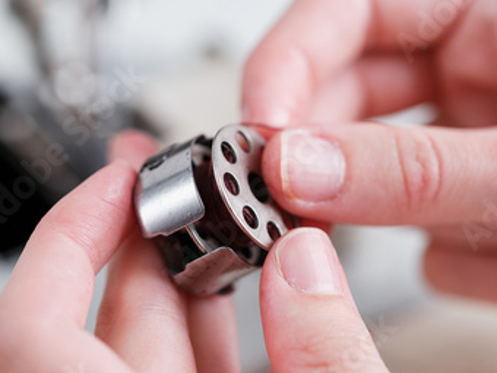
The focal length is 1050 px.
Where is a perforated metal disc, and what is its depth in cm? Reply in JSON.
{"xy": [246, 185], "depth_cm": 17.2}
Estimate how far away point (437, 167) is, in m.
0.180
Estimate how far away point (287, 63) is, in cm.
20.7
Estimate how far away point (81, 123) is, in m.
0.230
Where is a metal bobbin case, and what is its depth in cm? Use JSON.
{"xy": [211, 209], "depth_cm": 16.8}
